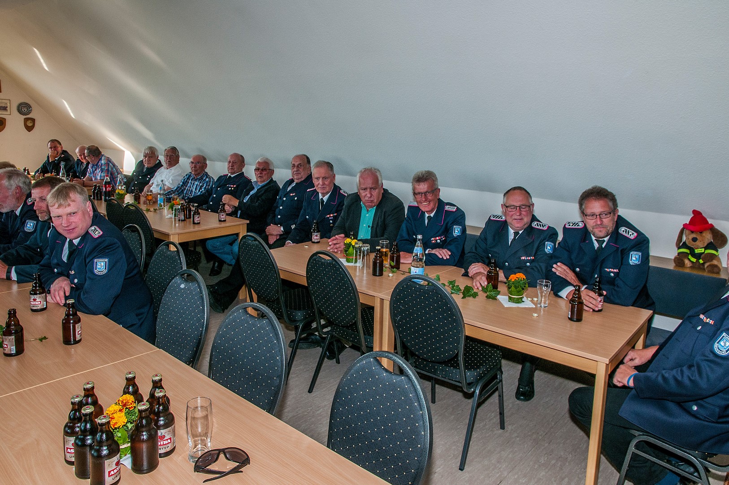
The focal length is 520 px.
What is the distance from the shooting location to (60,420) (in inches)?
61.8

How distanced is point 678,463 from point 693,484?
0.46 m

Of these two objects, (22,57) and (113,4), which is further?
(22,57)

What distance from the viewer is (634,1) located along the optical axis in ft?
8.75

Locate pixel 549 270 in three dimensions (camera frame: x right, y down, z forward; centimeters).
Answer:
(116, 17, 328)

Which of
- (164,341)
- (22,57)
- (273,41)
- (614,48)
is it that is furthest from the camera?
(22,57)

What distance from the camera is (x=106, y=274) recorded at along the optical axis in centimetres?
259

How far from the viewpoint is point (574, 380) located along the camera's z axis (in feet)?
11.6

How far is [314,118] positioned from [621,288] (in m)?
3.52

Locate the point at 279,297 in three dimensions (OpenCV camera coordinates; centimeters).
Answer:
(-55, 35, 337)

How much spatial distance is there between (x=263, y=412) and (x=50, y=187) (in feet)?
9.21

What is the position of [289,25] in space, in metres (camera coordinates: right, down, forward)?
(-0.62, -1.81, 4.36)

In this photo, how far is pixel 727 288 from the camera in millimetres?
2088

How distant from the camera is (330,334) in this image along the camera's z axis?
326 cm

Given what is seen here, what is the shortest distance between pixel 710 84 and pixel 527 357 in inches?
73.9

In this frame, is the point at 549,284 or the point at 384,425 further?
the point at 549,284

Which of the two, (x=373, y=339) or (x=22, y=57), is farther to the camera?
(x=22, y=57)

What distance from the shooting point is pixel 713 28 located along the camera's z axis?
2.57m

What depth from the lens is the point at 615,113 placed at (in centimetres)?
337

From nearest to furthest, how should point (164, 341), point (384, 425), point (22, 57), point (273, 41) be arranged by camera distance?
point (384, 425)
point (164, 341)
point (273, 41)
point (22, 57)

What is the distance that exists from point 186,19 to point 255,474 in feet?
16.5

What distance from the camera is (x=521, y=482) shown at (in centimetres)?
246

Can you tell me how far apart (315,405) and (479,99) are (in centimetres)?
248
